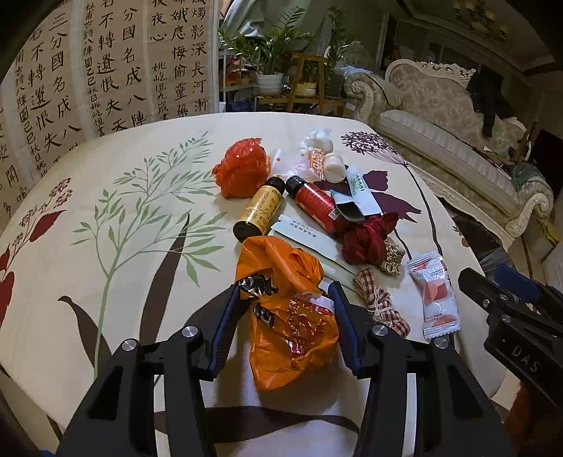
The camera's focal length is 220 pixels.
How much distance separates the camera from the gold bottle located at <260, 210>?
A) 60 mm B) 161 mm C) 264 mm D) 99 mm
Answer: B) 161 mm
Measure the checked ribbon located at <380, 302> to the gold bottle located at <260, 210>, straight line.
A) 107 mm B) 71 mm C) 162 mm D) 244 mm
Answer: A) 107 mm
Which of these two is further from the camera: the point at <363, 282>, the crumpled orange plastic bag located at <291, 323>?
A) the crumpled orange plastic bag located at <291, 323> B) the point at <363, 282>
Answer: B) the point at <363, 282>
